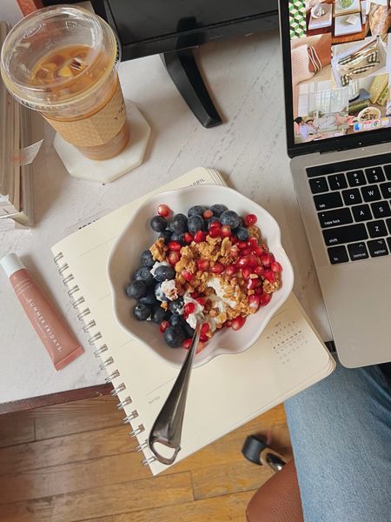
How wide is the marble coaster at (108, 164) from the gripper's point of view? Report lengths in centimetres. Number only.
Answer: 10.1
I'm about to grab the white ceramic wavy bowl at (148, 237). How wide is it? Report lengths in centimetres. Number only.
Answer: 17.5
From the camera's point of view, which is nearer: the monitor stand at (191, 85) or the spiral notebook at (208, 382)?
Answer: spiral notebook
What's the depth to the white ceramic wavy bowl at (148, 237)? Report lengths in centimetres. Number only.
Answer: 77.4
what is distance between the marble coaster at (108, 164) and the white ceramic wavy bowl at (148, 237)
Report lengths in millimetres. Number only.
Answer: 127
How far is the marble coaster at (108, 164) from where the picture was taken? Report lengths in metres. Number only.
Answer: 0.856
